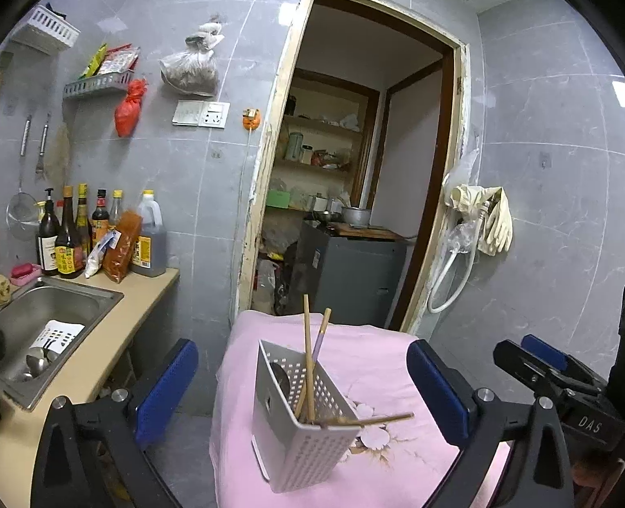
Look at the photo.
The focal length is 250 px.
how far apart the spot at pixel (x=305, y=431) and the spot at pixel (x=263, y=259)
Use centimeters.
178.3cm

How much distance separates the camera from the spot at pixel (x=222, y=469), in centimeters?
21.2cm

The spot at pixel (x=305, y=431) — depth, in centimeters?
15.3cm

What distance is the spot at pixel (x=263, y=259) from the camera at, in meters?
1.895m

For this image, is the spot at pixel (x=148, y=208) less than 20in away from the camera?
No

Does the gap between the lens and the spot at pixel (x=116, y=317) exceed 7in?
Yes

